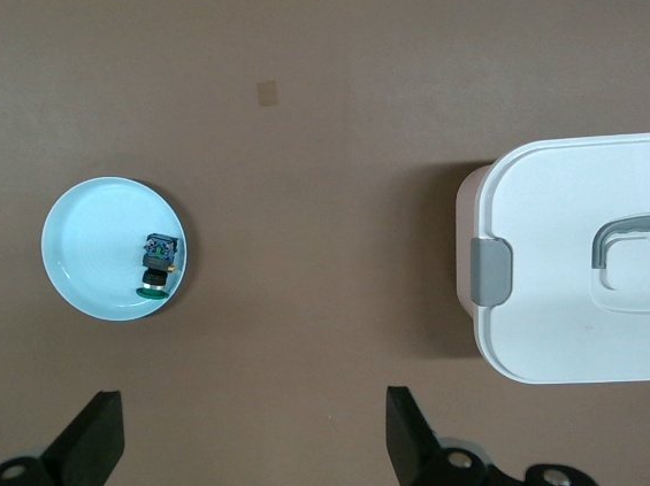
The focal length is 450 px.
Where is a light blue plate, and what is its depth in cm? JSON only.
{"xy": [99, 225], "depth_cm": 57.5}
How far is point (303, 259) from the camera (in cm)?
57.7
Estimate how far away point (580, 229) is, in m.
0.41
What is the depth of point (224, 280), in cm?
58.3
